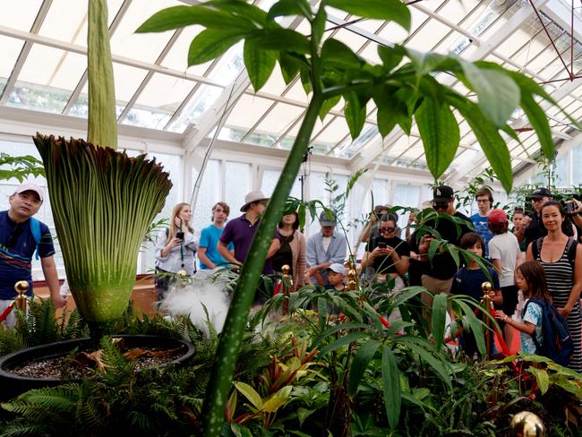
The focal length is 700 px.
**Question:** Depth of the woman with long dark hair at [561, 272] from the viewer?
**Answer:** 4582 millimeters.

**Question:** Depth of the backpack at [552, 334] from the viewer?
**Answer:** 4058 millimeters.

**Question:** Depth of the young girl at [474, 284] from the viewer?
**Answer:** 4817 millimeters.

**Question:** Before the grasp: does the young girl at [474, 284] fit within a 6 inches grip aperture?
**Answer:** No.

